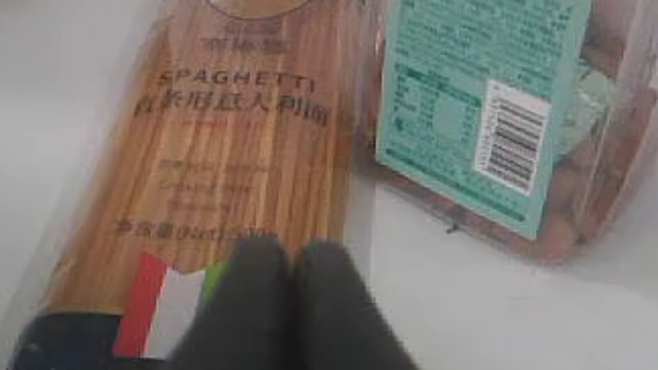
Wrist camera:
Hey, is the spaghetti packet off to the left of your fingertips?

Yes.

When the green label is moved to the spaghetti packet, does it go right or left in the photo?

left

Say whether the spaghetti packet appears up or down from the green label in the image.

down

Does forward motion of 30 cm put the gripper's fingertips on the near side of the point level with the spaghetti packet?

No.

